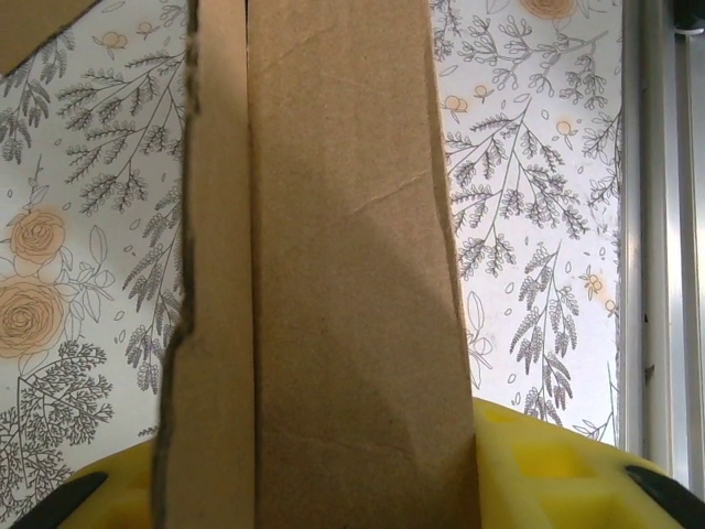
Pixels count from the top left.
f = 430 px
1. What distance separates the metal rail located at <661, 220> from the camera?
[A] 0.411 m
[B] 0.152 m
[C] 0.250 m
C
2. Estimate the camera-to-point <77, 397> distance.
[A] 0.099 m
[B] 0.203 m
B
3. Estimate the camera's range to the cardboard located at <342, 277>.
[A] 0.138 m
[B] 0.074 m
B
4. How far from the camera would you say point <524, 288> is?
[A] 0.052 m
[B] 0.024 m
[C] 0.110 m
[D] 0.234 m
D
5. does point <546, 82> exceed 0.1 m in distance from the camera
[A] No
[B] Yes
B
